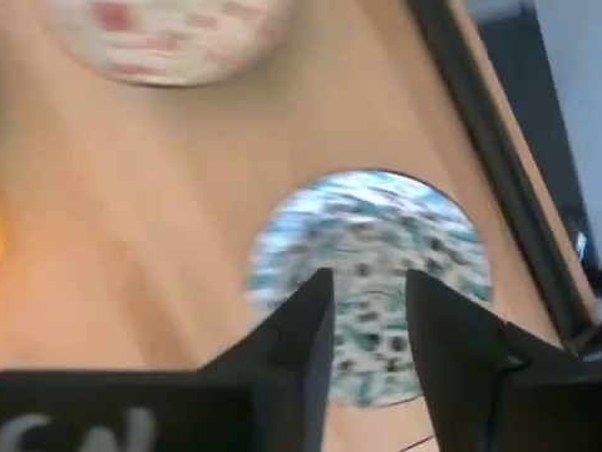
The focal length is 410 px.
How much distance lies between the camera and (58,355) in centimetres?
32.4

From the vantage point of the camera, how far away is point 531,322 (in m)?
0.311

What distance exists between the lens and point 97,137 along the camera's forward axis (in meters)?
0.321

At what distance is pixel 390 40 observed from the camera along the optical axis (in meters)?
0.311

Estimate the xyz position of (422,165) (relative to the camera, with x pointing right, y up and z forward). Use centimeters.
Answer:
(9.5, 4.8, 31.0)

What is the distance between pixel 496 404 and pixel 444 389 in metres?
0.019

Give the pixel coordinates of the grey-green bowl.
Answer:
[365, 271]

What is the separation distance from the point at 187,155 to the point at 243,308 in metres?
0.124

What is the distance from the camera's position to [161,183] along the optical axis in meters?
0.316

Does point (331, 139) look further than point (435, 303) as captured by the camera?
Yes

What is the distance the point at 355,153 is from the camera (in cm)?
31.2

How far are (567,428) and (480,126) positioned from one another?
29.3 centimetres

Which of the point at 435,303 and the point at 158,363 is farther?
the point at 158,363

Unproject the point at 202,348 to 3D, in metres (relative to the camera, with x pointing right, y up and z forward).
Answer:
(-0.076, -0.095, 0.320)

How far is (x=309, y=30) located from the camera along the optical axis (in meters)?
0.311

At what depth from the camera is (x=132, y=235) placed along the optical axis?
32.1cm

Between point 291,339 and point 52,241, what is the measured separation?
1.058ft
